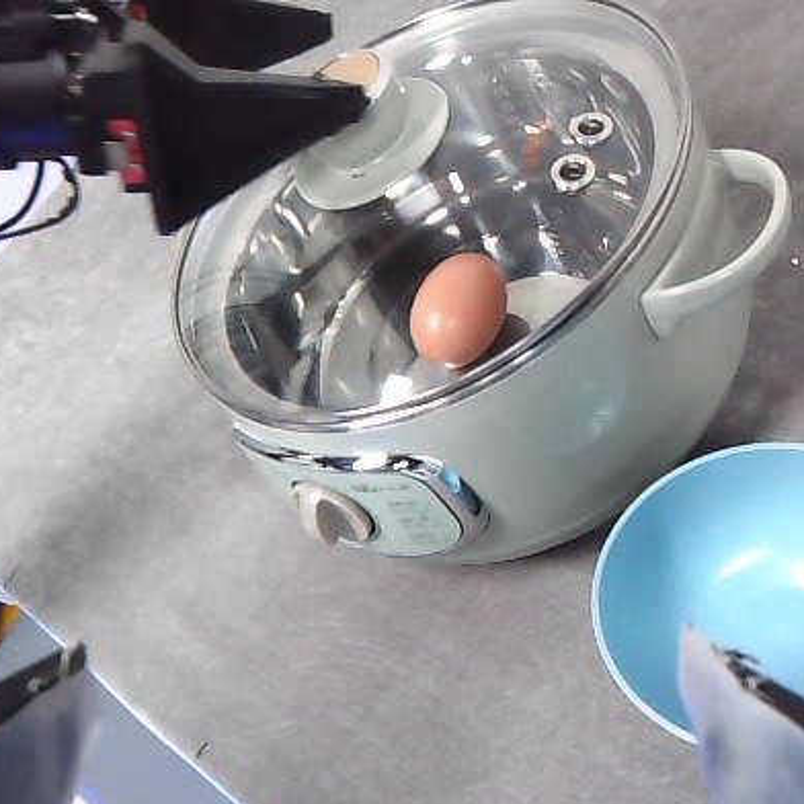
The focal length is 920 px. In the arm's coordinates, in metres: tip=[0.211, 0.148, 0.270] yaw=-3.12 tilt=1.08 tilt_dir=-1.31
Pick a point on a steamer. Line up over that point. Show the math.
Steamer: at (544, 409)
Going straight down, the gripper lands: below the picture
Gap right in the picture ≈ 0.000 m
Gap up in the picture ≈ 0.168 m
Picture right, in the arm's axes = (cos(yaw), sin(yaw)) = (cos(-3.12), sin(-3.12)) = (-1.000, -0.022)
Picture up, in the arm's axes = (-sin(yaw), cos(yaw)) = (0.022, -1.000)
Move = gap right * picture right + gap up * picture up = 0.000 * (-1.000, -0.022) + 0.168 * (0.022, -1.000) = (0.004, -0.168) m
New position = tip + move = (0.211, 0.148) + (0.004, -0.168) = (0.215, -0.020) m
Distance to move = sqrt(0.004^2 + (-0.168)^2) = 0.168 m
Lined up to begin with (within 0.02 m)? 0.168 >= 0.02, so no
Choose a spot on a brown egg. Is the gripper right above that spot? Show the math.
Brown egg: at (460, 308)
Going straight down, the gripper lands: below the picture
Gap right in the picture ≈ -0.037 m
Gap up in the picture ≈ 0.263 m
Picture right, in the arm's axes = (cos(yaw), sin(yaw)) = (cos(-3.12), sin(-3.12)) = (-1.000, -0.022)
Picture up, in the arm's axes = (-sin(yaw), cos(yaw)) = (0.022, -1.000)
Move = gap right * picture right + gap up * picture up = -0.037 * (-1.000, -0.022) + 0.263 * (0.022, -1.000) = (0.043, -0.262) m
New position = tip + move = (0.211, 0.148) + (0.043, -0.262) = (0.254, -0.114) m
Distance to move = sqrt(0.043^2 + (-0.262)^2) = 0.266 m
Lined up (within 0.02 m)? 0.266 >= 0.02, so no
